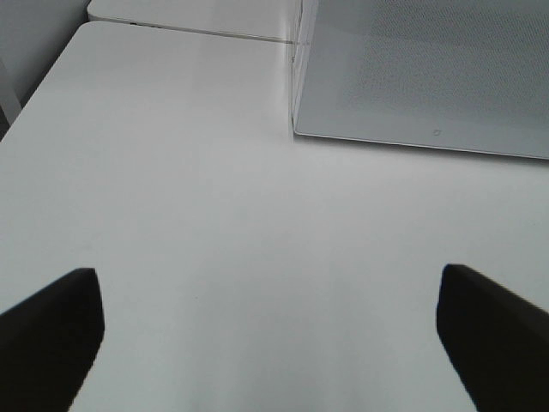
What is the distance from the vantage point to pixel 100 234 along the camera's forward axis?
41.1 centimetres

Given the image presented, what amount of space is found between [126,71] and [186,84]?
0.088 m

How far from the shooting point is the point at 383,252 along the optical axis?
415 mm

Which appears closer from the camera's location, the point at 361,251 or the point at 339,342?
the point at 339,342

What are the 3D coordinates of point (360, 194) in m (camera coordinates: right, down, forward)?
(0.096, 0.008, 0.465)

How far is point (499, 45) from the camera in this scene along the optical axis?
1.335ft

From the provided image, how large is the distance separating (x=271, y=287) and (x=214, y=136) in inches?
8.40

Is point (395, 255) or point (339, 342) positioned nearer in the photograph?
point (339, 342)

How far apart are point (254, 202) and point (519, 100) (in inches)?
11.83

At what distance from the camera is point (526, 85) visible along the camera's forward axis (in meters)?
0.437

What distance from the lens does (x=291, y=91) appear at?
1.921 feet

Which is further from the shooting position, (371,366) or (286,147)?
(286,147)

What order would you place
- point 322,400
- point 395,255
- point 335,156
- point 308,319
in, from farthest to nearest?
point 335,156
point 395,255
point 308,319
point 322,400

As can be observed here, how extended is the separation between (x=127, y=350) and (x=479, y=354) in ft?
0.991

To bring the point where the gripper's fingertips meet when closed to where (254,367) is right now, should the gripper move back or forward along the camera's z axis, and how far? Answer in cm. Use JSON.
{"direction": "forward", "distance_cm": 21.5}

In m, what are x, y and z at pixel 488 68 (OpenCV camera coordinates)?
(0.215, -0.119, 0.426)

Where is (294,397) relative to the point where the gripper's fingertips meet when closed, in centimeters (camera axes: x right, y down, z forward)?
(1.7, 12.8, 20.2)

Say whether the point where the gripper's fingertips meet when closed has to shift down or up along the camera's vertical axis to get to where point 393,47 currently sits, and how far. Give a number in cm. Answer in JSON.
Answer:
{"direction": "up", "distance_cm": 16.8}

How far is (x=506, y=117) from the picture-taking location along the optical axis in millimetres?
468

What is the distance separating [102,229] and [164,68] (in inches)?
11.18

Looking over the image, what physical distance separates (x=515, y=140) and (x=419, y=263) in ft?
0.673

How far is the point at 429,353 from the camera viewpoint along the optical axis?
354 millimetres

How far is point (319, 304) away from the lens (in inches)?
14.84

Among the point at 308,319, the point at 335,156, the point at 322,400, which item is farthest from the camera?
the point at 335,156

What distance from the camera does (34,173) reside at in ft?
1.501

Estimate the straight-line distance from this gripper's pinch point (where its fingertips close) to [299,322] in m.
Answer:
0.258

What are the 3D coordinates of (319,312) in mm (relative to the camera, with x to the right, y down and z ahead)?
(41, 110, 371)
